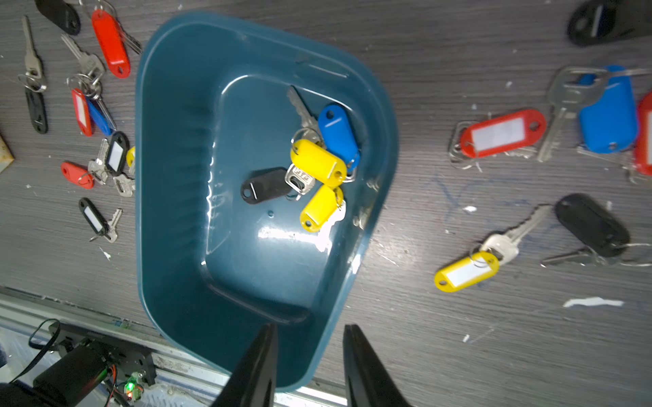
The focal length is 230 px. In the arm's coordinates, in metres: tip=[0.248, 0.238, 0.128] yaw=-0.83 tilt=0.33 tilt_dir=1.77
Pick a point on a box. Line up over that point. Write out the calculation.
Box: at (247, 264)
Spot straight below the gripper: (340, 267)
Error right in the picture ≈ -0.109 m
Error up in the picture ≈ -0.049 m
Picture right, in the arm's axes = (cos(yaw), sin(yaw)) = (cos(-0.83), sin(-0.83)) = (0.675, -0.738)
Picture up, in the arm's axes = (-sin(yaw), cos(yaw)) = (0.738, 0.675)
Move = error right × picture right + error up × picture up = -0.109 × (0.675, -0.738) + (-0.049) × (0.738, 0.675) = (-0.110, 0.047) m
Target = tip + move = (0.248, 0.238) + (-0.110, 0.047) = (0.138, 0.285) m
Distance to move = √((-0.110)² + 0.047²) = 0.120 m
Already lined up (within 0.02 m)? 0.120 ≥ 0.02, so no
